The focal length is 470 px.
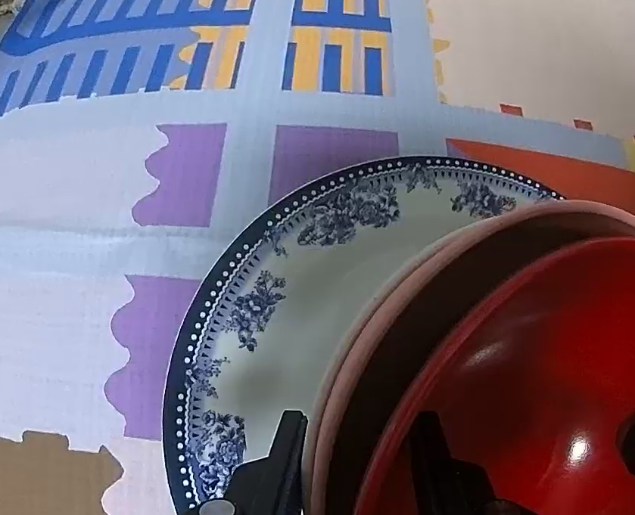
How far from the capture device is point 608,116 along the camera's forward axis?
0.817 feet

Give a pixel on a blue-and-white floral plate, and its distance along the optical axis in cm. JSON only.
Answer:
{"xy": [291, 286], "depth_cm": 17.5}

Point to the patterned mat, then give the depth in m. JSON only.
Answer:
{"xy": [63, 263], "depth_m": 0.198}

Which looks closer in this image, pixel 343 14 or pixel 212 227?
pixel 212 227

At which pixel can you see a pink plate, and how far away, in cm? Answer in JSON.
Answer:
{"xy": [367, 339], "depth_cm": 8.5}

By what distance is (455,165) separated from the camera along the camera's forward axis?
192 millimetres

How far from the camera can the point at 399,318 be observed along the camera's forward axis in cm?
8.9

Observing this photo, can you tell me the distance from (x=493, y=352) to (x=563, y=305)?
2.5 cm

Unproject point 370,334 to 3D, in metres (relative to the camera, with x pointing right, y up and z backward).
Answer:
(0.010, -0.014, -0.085)

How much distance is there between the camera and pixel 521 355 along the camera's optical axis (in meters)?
0.127

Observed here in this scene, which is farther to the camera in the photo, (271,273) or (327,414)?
(271,273)

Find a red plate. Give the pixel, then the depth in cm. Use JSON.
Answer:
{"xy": [580, 384], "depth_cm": 12.7}

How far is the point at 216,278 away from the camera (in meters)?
0.168

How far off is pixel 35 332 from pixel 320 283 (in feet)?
0.439

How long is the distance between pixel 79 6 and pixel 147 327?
25.7 cm

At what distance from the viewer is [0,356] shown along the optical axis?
18.0cm

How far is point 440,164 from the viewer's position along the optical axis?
19.2 centimetres

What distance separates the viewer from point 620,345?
11.8 centimetres

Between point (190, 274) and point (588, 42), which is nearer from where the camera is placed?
point (190, 274)

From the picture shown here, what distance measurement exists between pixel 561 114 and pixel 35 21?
0.368 meters

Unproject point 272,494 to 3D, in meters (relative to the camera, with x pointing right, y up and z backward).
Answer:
(-0.010, -0.046, -0.082)
